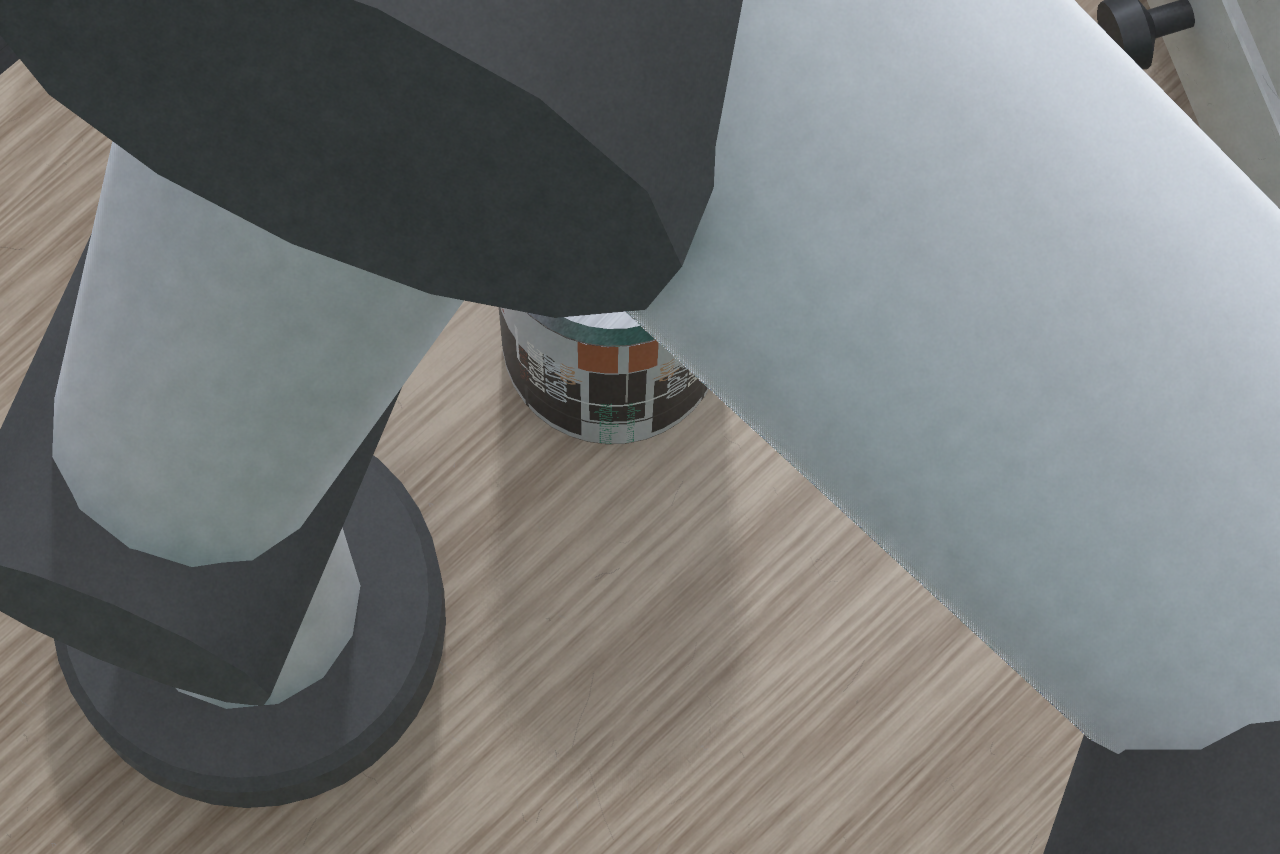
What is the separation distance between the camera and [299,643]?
896 mm

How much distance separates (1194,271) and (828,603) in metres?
0.61

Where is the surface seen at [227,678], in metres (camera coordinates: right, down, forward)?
(-0.108, 0.066, 0.790)

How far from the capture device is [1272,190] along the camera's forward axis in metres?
0.98

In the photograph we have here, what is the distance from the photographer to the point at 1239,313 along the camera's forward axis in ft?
1.29

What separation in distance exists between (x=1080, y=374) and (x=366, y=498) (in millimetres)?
596

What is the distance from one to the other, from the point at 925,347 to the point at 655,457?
623 millimetres

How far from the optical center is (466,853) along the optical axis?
3.170 feet

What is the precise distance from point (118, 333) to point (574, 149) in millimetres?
264

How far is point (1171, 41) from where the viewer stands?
1036 millimetres

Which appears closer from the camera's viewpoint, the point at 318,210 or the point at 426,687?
the point at 318,210

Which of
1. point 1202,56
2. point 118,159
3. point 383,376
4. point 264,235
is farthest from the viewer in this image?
point 1202,56

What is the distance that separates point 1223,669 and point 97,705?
1.959 feet

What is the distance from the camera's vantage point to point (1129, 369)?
38.7cm

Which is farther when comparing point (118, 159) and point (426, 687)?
point (426, 687)

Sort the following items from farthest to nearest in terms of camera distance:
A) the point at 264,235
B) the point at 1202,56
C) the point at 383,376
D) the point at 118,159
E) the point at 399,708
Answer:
the point at 1202,56 > the point at 399,708 > the point at 383,376 > the point at 118,159 > the point at 264,235

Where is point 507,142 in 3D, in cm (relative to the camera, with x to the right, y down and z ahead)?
(-1.6, -3.4, 35.7)

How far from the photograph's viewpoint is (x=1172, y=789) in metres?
0.41

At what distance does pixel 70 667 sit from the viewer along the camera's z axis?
94.8 centimetres

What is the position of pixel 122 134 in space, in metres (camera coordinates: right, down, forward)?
(-0.070, -0.040, 0.407)

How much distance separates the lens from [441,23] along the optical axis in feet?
1.10

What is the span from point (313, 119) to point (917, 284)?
0.258ft
